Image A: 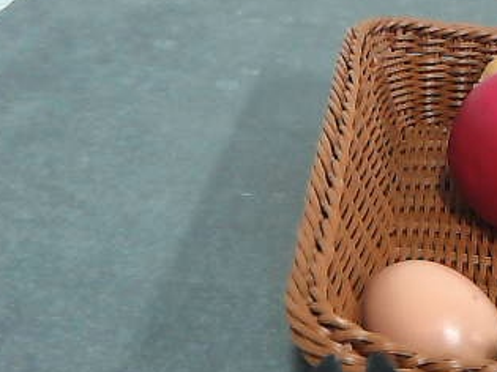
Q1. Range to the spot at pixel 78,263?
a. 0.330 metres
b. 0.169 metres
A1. a

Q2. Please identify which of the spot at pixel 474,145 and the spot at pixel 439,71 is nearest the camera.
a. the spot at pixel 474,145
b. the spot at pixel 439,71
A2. a

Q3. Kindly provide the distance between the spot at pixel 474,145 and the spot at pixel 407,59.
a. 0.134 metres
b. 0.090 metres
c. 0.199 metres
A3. a

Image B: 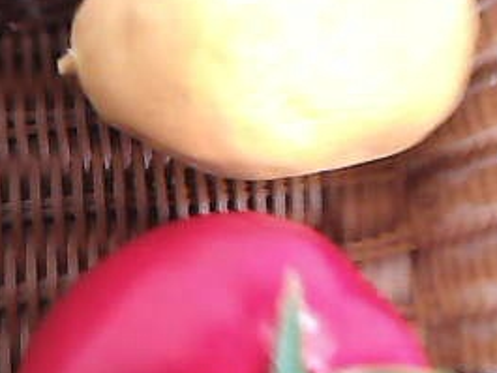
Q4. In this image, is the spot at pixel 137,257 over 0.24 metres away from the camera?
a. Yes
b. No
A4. b

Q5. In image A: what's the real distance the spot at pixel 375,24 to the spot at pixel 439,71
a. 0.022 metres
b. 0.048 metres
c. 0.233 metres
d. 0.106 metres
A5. b

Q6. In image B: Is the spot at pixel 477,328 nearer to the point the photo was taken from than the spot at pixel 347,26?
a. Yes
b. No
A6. b

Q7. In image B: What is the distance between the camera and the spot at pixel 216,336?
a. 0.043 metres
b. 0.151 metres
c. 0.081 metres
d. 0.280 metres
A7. b

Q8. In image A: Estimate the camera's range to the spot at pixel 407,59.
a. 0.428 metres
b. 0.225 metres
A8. a

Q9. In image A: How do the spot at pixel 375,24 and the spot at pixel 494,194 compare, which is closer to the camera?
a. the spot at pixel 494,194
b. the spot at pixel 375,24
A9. a

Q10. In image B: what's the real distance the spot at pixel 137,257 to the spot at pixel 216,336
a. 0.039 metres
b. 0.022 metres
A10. b

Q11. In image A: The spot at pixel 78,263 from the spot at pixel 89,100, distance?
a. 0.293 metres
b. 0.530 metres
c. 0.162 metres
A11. c

